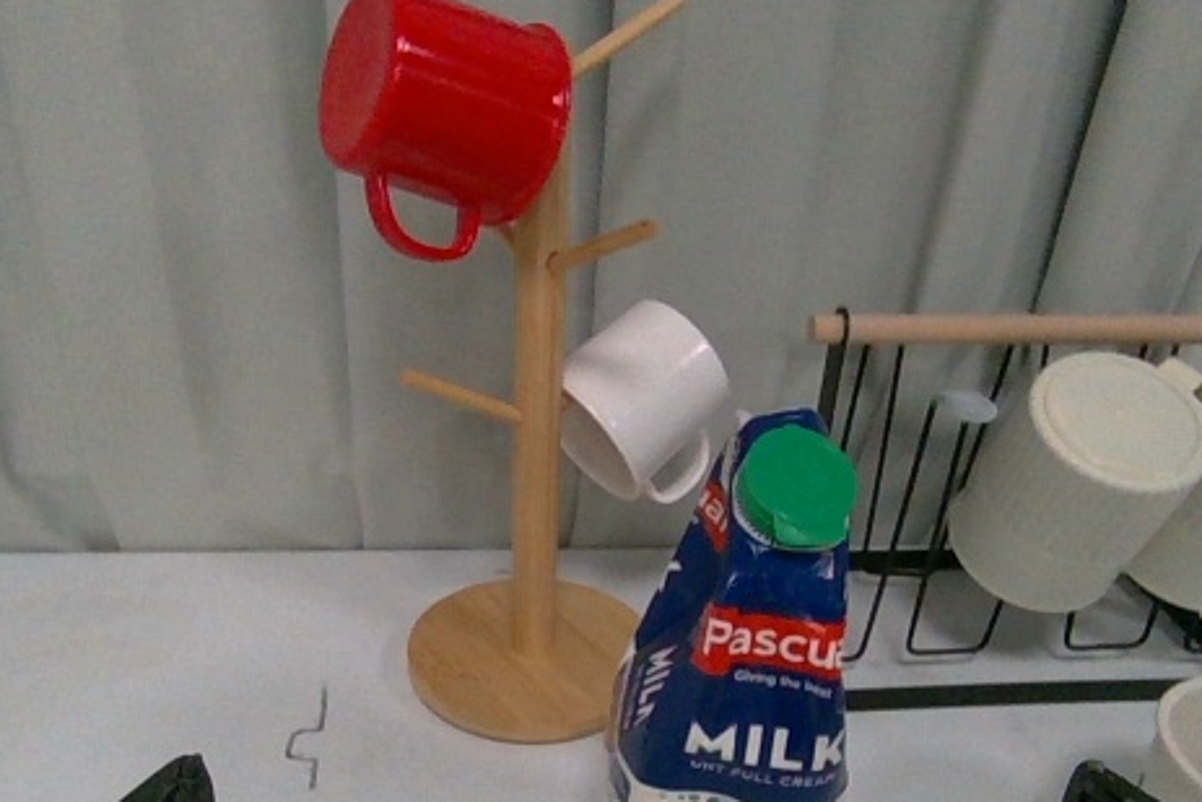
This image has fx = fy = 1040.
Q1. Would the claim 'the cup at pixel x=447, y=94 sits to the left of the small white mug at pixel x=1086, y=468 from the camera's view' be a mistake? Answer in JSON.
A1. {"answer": "no"}

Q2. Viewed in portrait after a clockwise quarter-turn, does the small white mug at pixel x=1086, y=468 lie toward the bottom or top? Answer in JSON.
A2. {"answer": "bottom"}

